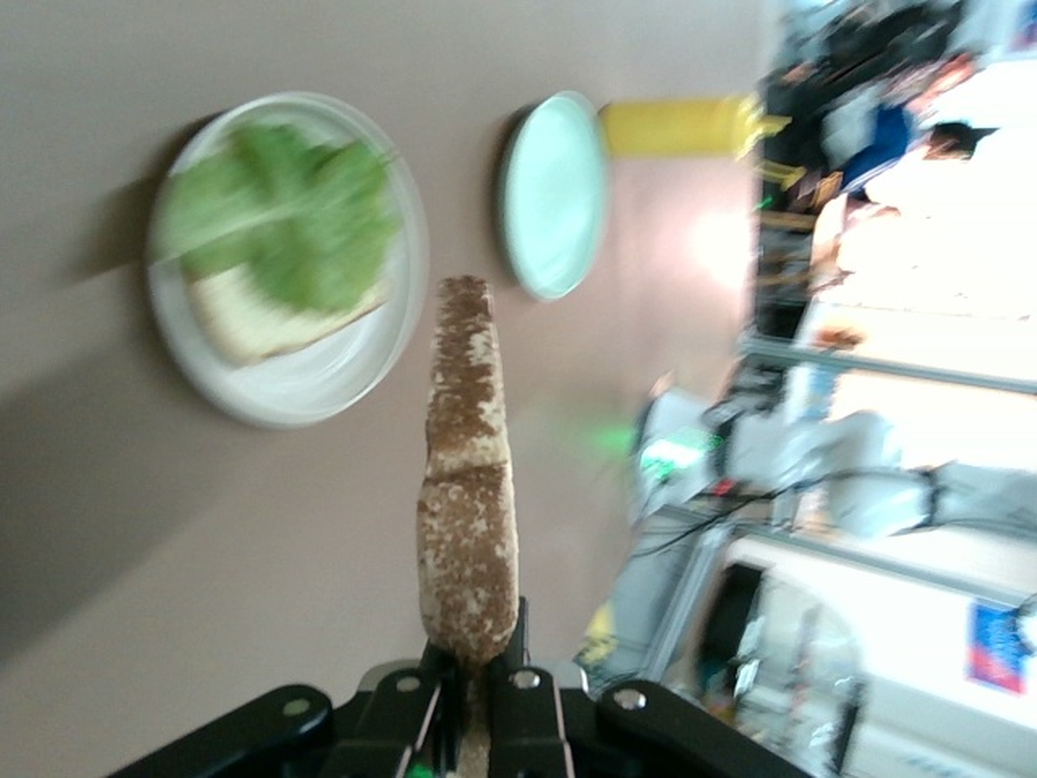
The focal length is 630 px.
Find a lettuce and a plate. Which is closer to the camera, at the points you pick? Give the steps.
Lettuce: pixel (279, 203), depth ≈ 35.7 cm
Plate: pixel (556, 158), depth ≈ 67.0 cm
Compare the depths: 35.7 < 67.0
Closer: lettuce
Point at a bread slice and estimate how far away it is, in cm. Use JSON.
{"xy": [250, 328], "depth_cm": 37.6}
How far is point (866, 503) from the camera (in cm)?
89.8
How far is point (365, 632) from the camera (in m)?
0.54
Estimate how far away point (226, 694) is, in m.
0.43
